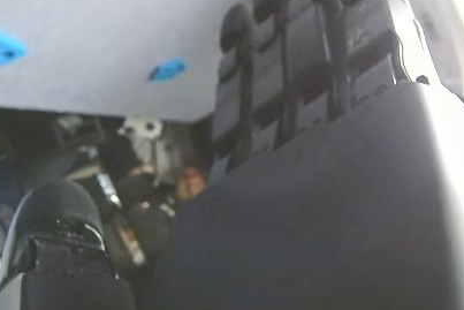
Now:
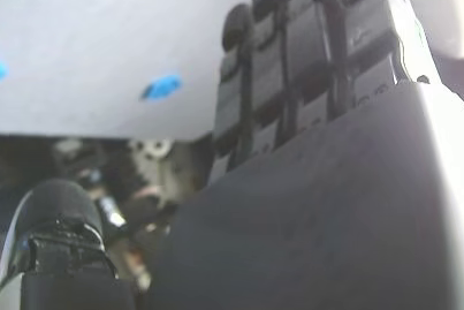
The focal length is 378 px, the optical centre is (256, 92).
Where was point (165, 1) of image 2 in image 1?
out of view
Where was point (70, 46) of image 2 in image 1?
[87, 29]
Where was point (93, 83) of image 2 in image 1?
[105, 64]
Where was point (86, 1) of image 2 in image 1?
out of view
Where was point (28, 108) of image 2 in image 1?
[42, 86]
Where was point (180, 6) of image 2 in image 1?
out of view
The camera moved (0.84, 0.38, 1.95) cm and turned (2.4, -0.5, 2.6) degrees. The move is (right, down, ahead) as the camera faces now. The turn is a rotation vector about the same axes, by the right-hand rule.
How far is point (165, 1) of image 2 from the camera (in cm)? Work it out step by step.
Match in image 1: out of view, so can't triangulate
Estimated depth ≈ 34.8 cm
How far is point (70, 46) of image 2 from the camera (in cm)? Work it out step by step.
Match in image 1: (87, 29)
Lens distortion: small
Corrected for the turn = (87, 29) rotated by (-2.4, 0.5, -2.6) degrees = (90, 53)
Shift in x = 90 − 70 = 20 px
Pixels from centre = 90 − 256 = -166 px
Depth = (focal length × move right − pixels from centre × move ahead) / shift = (378 × 0.84 − (-166) × 1.95) / 20 = (317.52 − (-323.7)) / 20 = 641.22 / 20 = 32.1 cm
